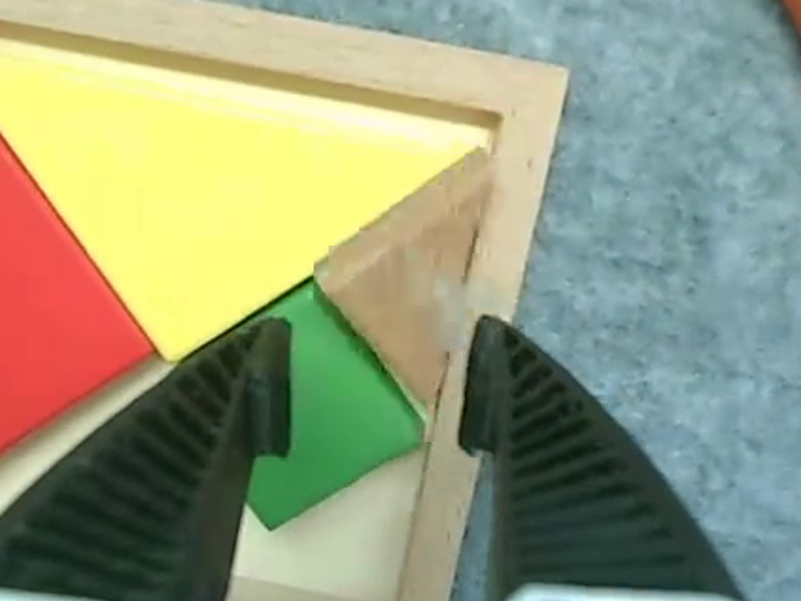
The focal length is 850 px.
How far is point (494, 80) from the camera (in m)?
0.14
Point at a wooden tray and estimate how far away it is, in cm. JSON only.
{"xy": [359, 567], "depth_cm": 16.8}
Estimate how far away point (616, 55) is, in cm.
14.9
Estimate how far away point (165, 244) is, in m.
0.15
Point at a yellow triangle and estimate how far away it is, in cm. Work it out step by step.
Pixel: (204, 189)
Edges: (170, 360), (219, 82)
Apparent size = sqrt((219 - 170)^2 + (360 - 82)^2) = 282 px
Physical size: about 5.1 cm
Distance from the camera = focal length * physical size / apparent size = 850 * 5.1 / 282 = 15.4 cm
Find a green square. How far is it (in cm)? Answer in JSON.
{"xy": [356, 422], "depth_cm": 15.4}
